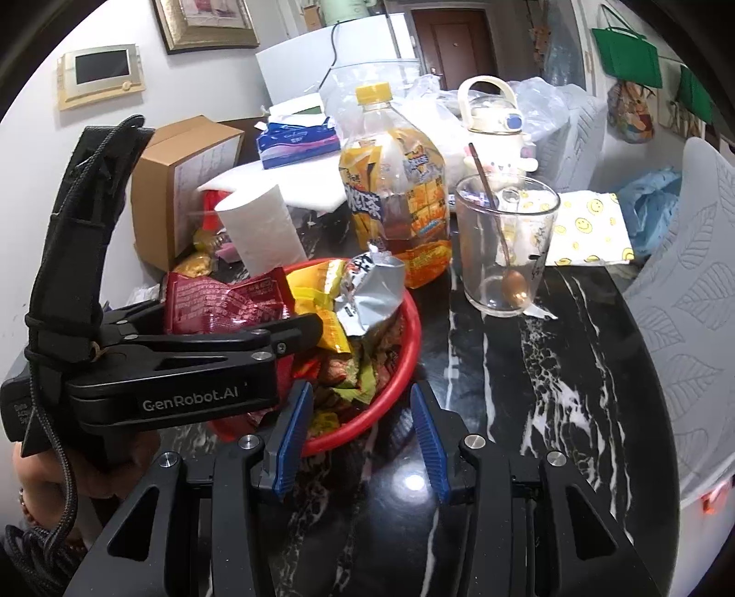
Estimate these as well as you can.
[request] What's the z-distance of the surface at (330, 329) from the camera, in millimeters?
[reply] ~165 mm
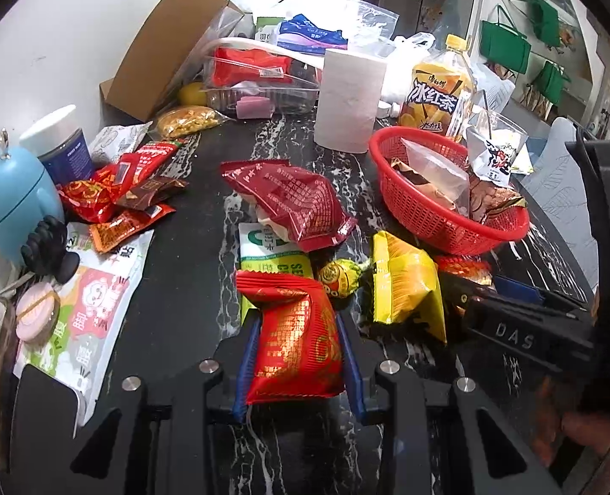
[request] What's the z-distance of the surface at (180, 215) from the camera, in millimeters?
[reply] ~211 mm
